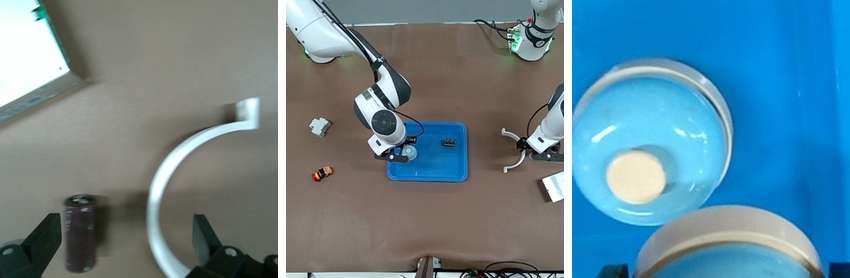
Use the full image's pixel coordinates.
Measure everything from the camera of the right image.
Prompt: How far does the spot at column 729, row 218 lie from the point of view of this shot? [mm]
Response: 148

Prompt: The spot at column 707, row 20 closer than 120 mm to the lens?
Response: nope

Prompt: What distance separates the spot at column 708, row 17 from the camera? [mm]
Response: 196

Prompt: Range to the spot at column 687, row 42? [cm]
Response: 20.1

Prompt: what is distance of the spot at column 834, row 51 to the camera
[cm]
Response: 17.0

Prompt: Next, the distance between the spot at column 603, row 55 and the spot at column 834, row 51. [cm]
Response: 9.3

